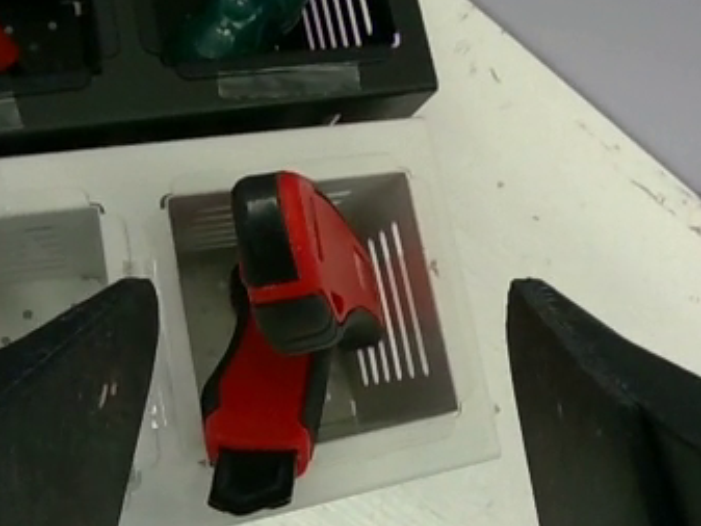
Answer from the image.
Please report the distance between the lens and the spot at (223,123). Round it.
Looks like 25 centimetres.
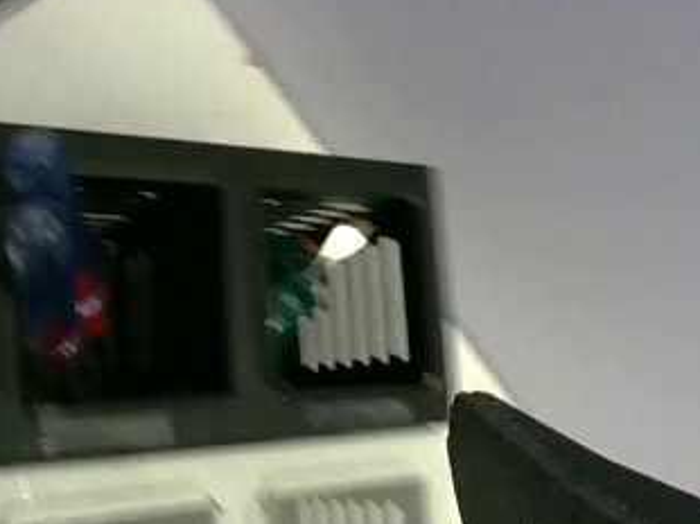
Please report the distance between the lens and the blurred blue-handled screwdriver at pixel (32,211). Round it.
Looks like 25 centimetres.
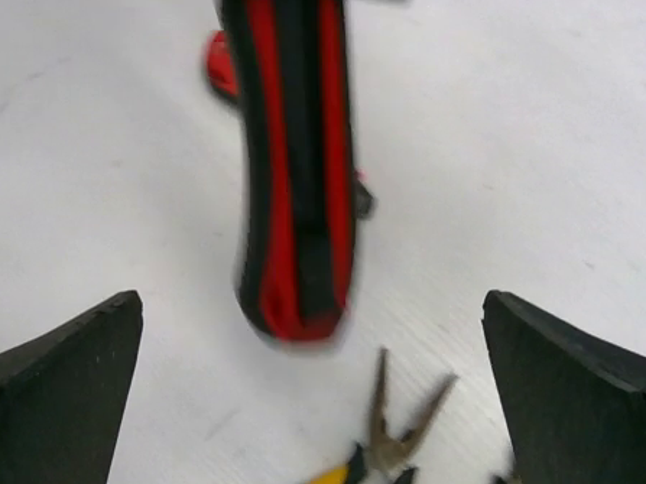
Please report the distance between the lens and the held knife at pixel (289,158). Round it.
Looks like 16 centimetres.
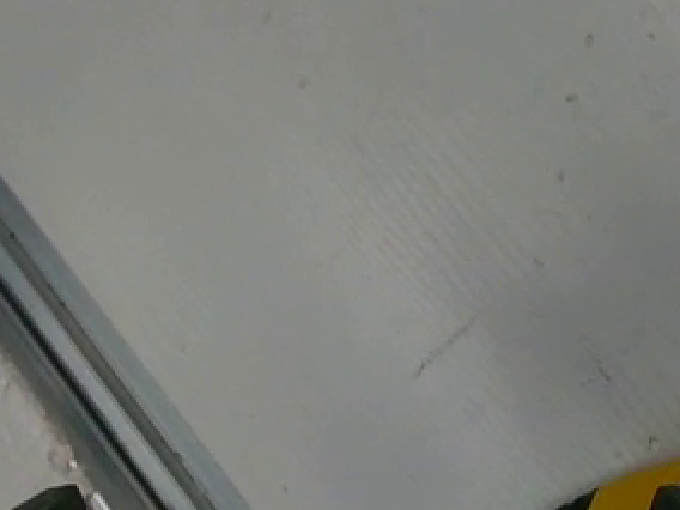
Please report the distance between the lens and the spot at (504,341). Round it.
Looks like 26 centimetres.
